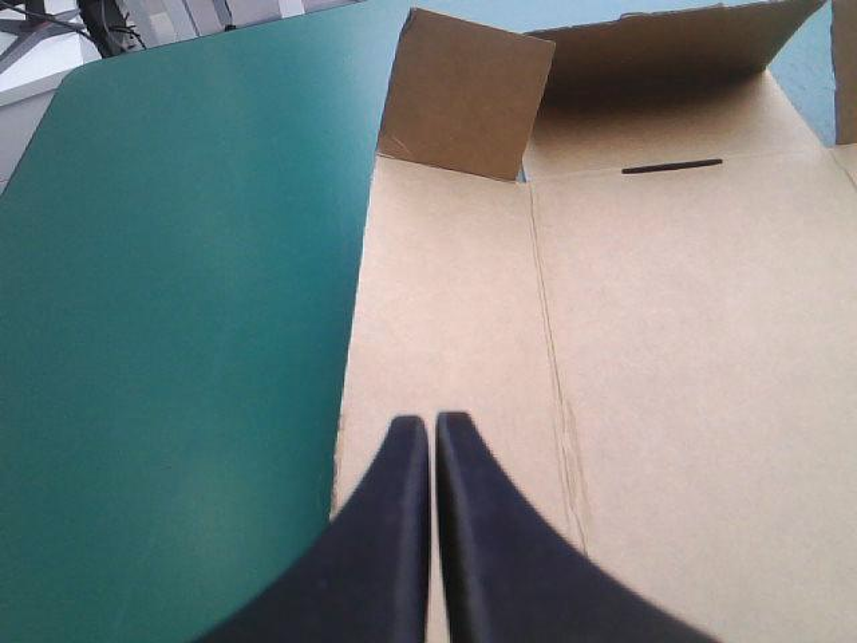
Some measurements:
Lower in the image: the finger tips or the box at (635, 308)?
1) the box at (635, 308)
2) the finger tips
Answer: 2)
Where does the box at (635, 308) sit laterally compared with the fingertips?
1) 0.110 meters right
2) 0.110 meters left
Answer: 1)
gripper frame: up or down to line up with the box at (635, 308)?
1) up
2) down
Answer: 2)
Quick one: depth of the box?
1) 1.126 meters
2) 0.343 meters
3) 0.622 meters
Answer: 2)
